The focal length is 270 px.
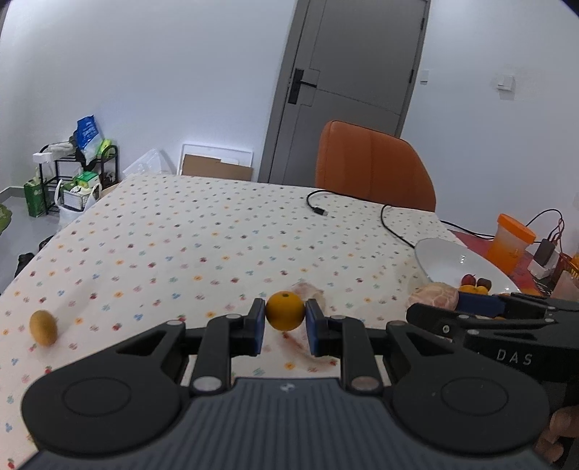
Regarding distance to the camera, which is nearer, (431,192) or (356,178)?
(356,178)

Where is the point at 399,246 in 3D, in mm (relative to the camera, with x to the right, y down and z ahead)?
(187, 9, 424)

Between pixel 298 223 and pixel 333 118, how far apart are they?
1.45 m

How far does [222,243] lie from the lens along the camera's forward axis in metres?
0.33

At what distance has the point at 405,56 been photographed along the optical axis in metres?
1.40

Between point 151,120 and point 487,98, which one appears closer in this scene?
point 487,98

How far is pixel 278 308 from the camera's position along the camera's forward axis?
142 millimetres

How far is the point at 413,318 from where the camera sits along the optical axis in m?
0.18

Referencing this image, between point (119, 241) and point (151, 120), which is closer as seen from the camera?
point (119, 241)

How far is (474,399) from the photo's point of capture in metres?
0.04

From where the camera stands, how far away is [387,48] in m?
1.37

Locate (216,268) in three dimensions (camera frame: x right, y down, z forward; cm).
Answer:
(-7.7, 2.9, 28.3)

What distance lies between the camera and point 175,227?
1.091 ft

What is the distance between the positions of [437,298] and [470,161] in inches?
48.52

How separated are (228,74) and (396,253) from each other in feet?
5.09

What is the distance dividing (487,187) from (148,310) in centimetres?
129.3

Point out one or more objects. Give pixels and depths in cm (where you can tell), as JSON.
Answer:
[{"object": "brown kiwi", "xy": [43, 327]}, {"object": "black cable", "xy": [350, 196]}, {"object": "patterned tablecloth", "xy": [202, 245], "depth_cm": 31.3}, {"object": "orange chair", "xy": [372, 166], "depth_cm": 75.2}, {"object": "orange-lidded cup", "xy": [510, 238], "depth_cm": 41.6}, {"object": "small orange fruit", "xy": [285, 311], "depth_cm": 14.1}]

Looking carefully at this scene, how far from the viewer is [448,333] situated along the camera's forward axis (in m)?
0.14
